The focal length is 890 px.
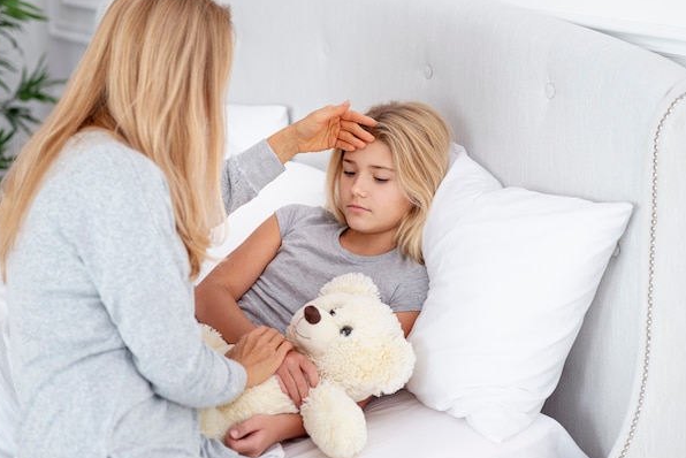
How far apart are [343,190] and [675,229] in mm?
654

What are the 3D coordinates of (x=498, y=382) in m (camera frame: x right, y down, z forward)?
(0.25, 0.25, 1.45)

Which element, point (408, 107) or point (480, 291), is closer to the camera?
point (480, 291)

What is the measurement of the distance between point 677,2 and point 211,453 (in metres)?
1.09

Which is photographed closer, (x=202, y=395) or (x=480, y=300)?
(x=202, y=395)

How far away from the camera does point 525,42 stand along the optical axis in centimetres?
166

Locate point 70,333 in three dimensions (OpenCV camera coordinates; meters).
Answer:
(-0.34, 0.13, 1.11)

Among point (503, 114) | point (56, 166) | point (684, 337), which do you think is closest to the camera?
point (56, 166)

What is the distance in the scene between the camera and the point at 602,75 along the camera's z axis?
148 cm

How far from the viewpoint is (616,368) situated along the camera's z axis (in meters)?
1.47

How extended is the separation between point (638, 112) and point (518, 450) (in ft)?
1.87

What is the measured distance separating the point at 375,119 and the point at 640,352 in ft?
2.30

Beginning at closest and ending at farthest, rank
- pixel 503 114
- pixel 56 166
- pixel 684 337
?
pixel 56 166
pixel 684 337
pixel 503 114

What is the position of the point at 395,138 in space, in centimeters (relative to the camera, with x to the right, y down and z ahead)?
(10, -17, 171)

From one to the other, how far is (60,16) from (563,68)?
2.88 m

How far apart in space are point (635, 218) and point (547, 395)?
329 mm

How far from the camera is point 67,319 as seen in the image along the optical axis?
1111 millimetres

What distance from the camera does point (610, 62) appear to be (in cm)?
148

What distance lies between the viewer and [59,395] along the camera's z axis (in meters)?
1.12

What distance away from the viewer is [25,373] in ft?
3.77

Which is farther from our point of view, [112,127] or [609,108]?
[609,108]

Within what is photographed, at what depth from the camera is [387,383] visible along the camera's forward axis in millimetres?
1421

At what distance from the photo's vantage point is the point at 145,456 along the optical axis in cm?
113
